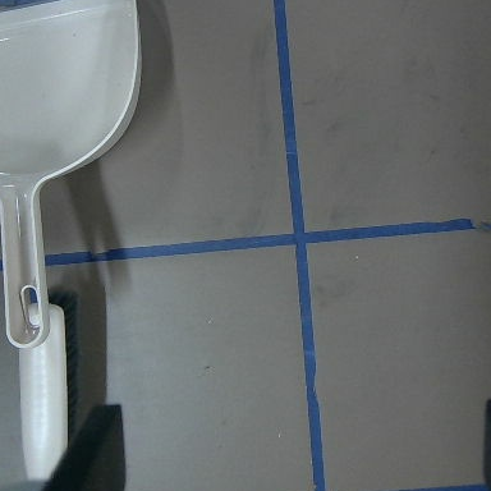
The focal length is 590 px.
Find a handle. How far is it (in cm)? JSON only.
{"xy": [21, 230], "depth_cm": 47.0}
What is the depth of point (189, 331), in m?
0.54
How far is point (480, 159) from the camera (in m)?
0.53
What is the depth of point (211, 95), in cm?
53.4
